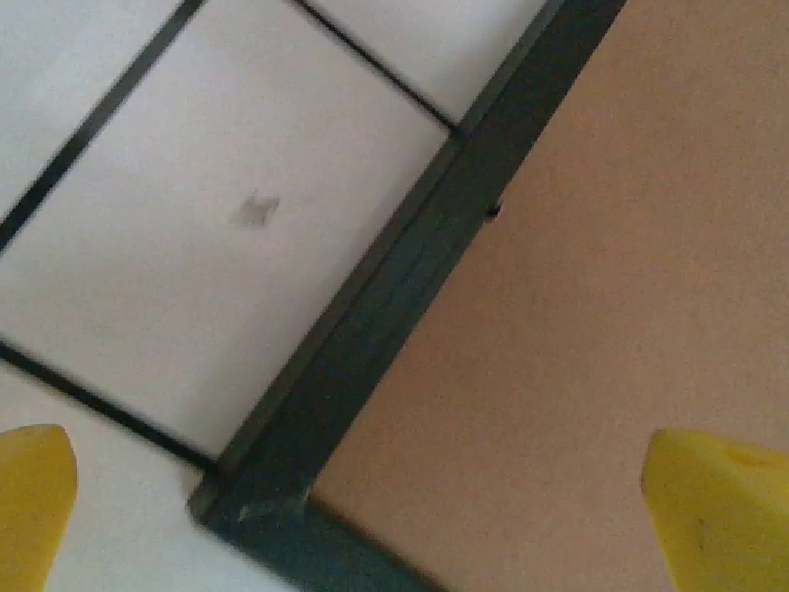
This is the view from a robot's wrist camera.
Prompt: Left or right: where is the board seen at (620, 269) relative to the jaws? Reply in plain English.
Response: Relative to my fingers, the board seen at (620, 269) is on my right.

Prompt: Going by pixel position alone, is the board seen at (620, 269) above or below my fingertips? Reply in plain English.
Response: In the 2D image, the board seen at (620, 269) is above the fingertips.

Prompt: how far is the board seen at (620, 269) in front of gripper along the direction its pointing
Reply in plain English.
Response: The board seen at (620, 269) lies ahead of the gripper tips, along the gripper axis, by 3.2 inches.

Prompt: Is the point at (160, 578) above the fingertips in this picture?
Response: No.

